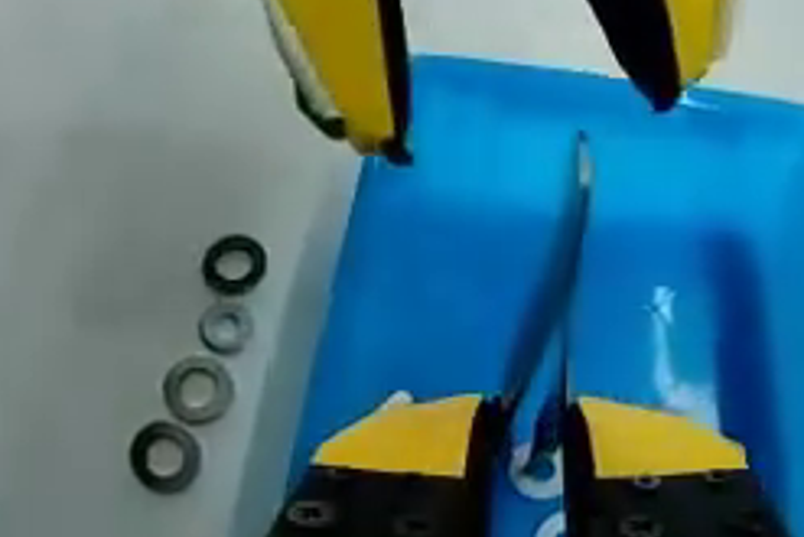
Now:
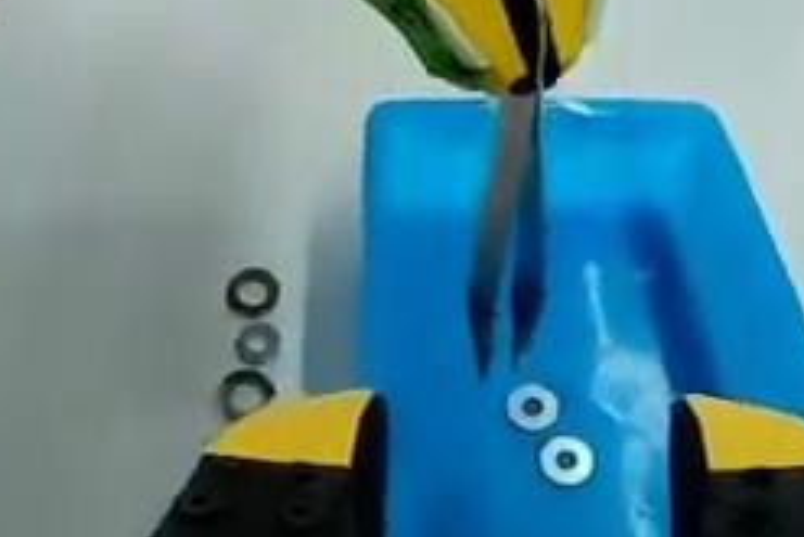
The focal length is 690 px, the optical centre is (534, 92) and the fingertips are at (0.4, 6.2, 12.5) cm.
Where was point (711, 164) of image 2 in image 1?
out of view
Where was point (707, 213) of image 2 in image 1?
out of view
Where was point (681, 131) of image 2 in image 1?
[791, 139]
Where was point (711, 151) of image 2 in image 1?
out of view
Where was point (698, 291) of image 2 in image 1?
[776, 333]
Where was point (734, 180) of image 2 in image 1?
out of view
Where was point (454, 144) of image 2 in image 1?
[509, 123]
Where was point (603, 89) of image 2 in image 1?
[714, 79]
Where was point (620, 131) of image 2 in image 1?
[720, 131]
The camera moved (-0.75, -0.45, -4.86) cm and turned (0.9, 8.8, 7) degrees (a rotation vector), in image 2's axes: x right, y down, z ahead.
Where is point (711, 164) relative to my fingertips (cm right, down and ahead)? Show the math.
Same point in image 1: out of view, so can't triangulate
Depth by eye ~ 23.5 cm
Right of the camera ~ 6.2 cm
Down from the camera ~ 2.5 cm
Offset = (right, down, depth) - fingertips = (6.2, 2.5, 23.5) - (0.4, 6.2, 12.5) = (5.8, -3.7, 11.0) cm
Between the fingers? no
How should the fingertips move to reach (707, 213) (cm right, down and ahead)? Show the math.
Same point in image 1: out of view, so can't triangulate
Depth by eye ~ 23.2 cm
Right of the camera ~ 6.0 cm
Down from the camera ~ 4.2 cm
Offset = (right, down, depth) - fingertips = (6.0, 4.2, 23.2) - (0.4, 6.2, 12.5) = (5.6, -2.0, 10.7) cm
Between the fingers? no
